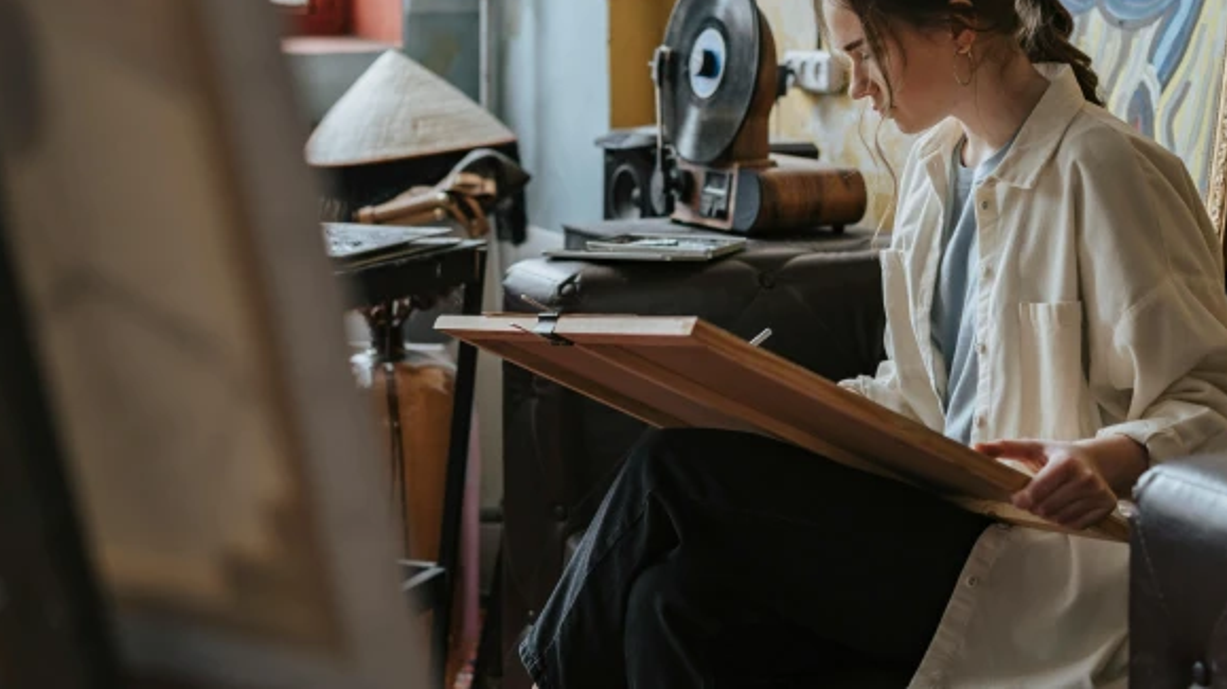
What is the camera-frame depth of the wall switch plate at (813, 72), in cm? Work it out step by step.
Opposite edges: (782, 67), (848, 68)
Real span parallel to the image plane ~ 13.4 cm
Span in the image = sqrt((848 - 782)**2 + (68 - 67)**2) = 66 px
Focal length ~ 1760 px
Depth = focal length * real span / span in the image = 1760 * 13.4 / 66 = 357.3 cm
